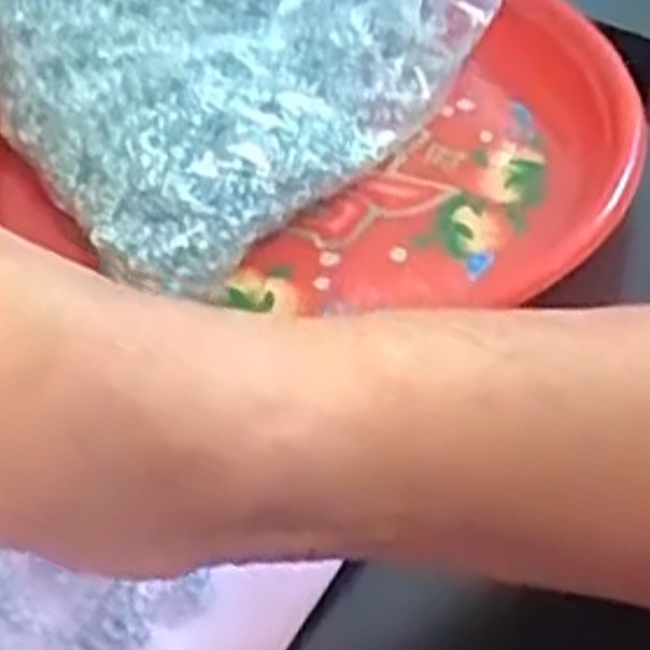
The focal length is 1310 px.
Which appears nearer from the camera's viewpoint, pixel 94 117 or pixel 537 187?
pixel 94 117

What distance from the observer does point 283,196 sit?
42.4 centimetres

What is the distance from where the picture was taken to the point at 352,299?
42.3 centimetres

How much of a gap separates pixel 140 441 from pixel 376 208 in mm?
228

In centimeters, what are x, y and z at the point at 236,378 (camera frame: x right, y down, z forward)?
(-1.6, 1.0, 24.9)

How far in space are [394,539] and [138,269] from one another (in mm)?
160

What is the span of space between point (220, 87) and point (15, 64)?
0.268ft

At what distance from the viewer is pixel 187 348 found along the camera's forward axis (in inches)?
9.72

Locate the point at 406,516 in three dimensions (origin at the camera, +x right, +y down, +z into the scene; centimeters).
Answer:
(1.7, 3.8, 27.0)

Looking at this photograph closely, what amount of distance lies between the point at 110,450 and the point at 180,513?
0.021 metres

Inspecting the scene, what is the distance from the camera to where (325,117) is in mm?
438

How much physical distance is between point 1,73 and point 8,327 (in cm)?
25.4

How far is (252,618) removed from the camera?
32.7 centimetres

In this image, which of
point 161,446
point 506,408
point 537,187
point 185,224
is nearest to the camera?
point 161,446

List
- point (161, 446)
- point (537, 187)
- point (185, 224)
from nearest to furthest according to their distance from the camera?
point (161, 446)
point (185, 224)
point (537, 187)

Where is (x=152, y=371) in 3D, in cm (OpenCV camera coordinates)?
(-3.1, 0.8, 24.1)

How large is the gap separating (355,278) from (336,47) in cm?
10.0

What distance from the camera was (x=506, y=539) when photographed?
11.19 inches

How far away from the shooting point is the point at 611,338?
285 mm

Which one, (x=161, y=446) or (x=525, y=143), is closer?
(x=161, y=446)

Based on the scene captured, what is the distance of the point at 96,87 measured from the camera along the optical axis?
42.7cm

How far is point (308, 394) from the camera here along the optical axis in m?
0.253

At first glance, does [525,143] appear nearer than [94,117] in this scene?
No
